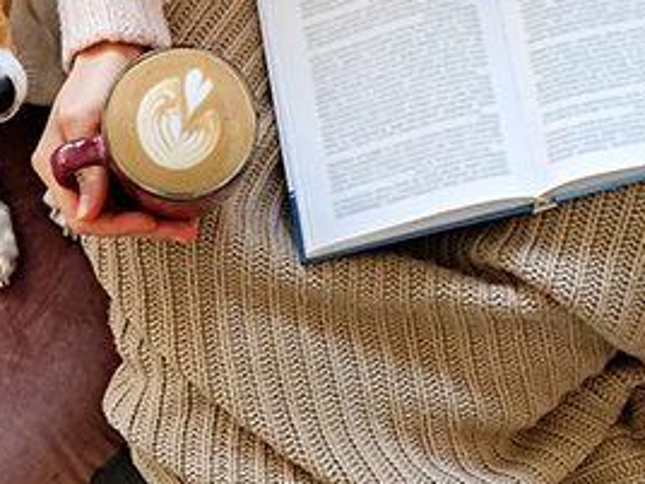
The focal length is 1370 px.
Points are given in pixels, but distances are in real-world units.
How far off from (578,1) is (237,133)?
38cm

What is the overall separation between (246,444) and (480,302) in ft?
0.79

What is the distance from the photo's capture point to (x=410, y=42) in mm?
1192

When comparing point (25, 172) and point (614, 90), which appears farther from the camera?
point (25, 172)

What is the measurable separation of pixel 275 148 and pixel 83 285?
0.26 m

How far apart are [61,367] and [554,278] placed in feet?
1.57

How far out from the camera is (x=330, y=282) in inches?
46.6

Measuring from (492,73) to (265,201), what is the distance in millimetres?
224

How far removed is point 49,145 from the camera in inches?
43.0

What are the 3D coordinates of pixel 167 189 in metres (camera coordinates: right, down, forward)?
(-0.11, -0.04, 0.95)

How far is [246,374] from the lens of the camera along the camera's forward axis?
46.8 inches

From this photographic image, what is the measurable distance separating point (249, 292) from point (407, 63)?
0.79ft

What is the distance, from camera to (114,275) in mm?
1186

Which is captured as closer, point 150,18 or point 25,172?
point 150,18

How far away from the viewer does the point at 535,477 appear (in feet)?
4.16

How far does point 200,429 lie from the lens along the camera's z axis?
1210mm

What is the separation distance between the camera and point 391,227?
1.15 m

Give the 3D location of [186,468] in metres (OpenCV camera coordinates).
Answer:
(-0.12, 0.20, 1.21)

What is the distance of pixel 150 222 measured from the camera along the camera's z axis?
40.6 inches

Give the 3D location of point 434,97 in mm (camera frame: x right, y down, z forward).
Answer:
(96, -123, 1175)
